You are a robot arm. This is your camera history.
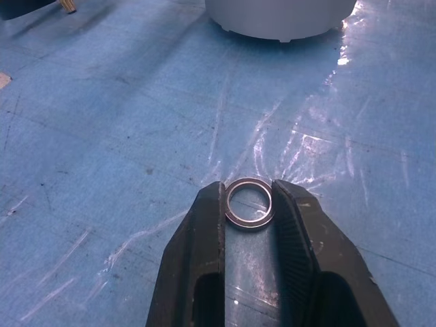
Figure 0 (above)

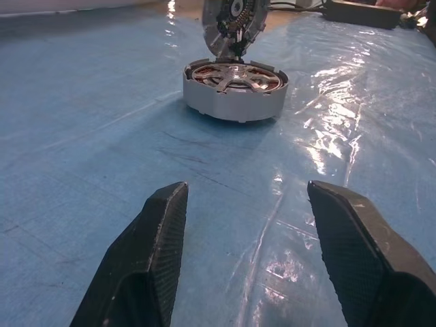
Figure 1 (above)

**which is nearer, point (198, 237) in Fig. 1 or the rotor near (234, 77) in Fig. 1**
Point (198, 237) in Fig. 1.

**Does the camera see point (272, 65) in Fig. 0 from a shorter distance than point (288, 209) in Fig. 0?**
No.

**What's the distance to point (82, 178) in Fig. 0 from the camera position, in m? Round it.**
0.11 m.

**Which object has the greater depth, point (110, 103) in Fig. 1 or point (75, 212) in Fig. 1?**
Point (110, 103) in Fig. 1.

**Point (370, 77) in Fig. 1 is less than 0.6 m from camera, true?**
Yes.

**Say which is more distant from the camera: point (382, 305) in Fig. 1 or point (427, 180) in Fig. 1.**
Point (427, 180) in Fig. 1.

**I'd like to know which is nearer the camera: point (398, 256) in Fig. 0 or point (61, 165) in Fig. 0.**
Point (398, 256) in Fig. 0.

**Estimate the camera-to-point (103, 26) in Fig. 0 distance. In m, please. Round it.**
0.19 m.

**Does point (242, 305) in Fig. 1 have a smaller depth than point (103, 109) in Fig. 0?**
Yes.

